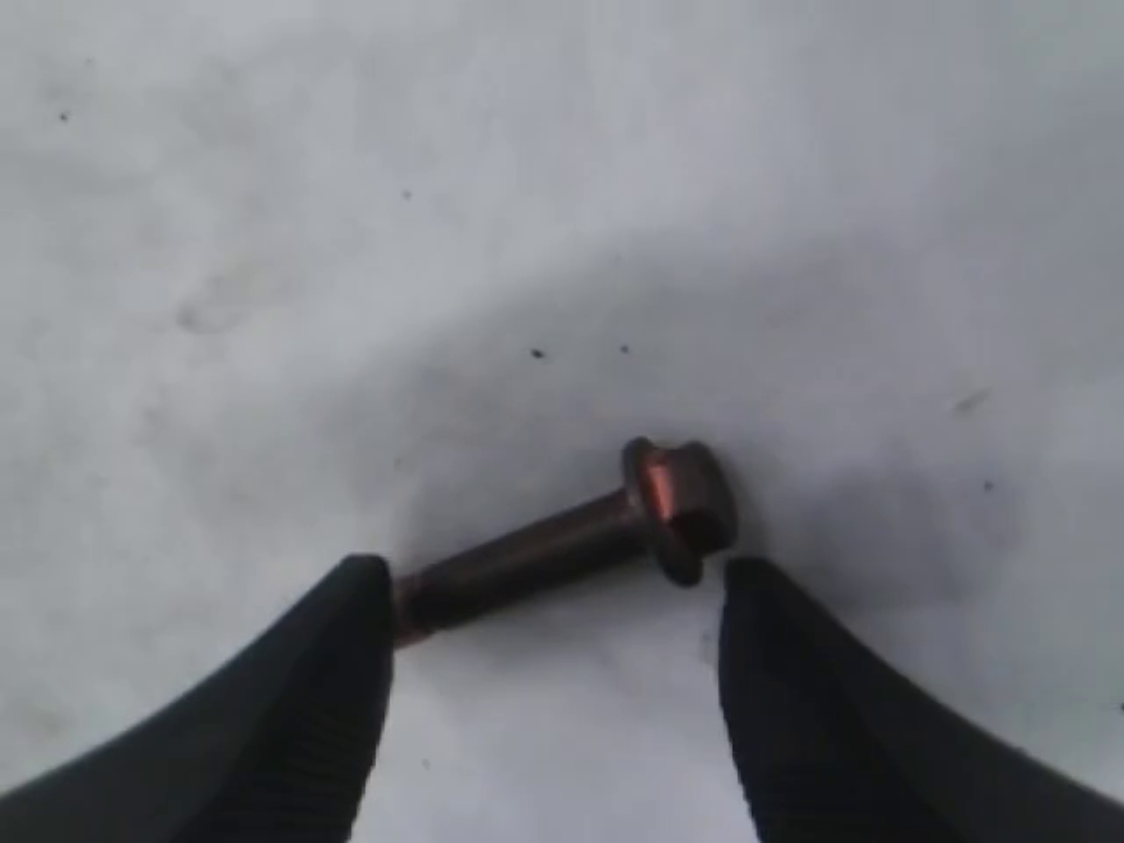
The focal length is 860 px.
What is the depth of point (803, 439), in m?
0.122
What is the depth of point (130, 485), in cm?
13.4
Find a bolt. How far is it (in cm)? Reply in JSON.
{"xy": [673, 513], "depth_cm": 11.6}
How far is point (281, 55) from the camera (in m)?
0.115
